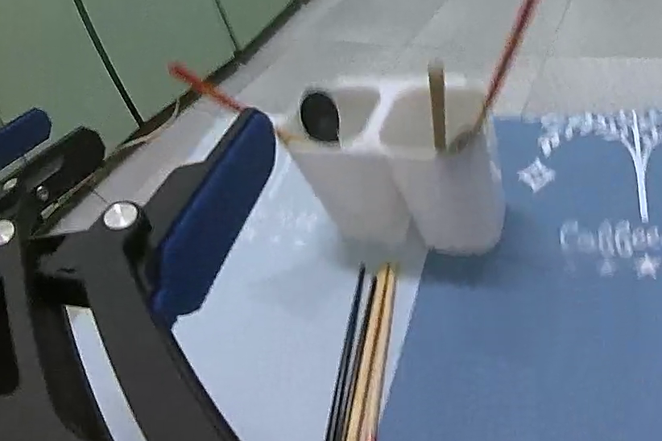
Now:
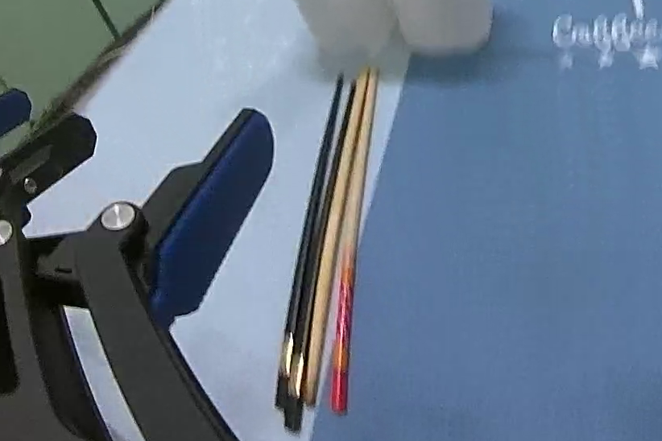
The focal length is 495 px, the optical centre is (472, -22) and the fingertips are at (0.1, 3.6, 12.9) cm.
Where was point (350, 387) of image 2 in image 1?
out of view
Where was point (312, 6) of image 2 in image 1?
[334, 208]
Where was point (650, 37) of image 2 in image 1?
[651, 244]
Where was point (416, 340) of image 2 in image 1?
out of view
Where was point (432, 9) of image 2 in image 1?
[447, 221]
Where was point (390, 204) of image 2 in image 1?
[406, 404]
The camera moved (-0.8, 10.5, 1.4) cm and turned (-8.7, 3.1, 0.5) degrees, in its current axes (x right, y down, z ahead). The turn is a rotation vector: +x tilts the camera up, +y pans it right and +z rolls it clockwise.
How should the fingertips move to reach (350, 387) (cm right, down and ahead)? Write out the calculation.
In image 1: out of view, so can't triangulate
Estimated depth ≈ 16.3 cm
Right of the camera ≈ -5.6 cm
Down from the camera ≈ 18.7 cm
From the fingertips = (right, down, depth) - fingertips = (-5.6, 18.7, 16.3) - (0.1, 3.6, 12.9) = (-5.7, 15.1, 3.4) cm
If I closed now, would that point be between the fingertips? no
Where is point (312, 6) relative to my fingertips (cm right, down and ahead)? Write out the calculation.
In image 1: (334, 208)
Lens distortion: too large to triangulate
Estimated depth ≈ 34.5 cm
Right of the camera ≈ -11.7 cm
Down from the camera ≈ 2.1 cm
From the fingertips = (right, down, depth) - fingertips = (-11.7, 2.1, 34.5) - (0.1, 3.6, 12.9) = (-11.8, -1.5, 21.6) cm
If I closed now, would that point be between the fingertips? no
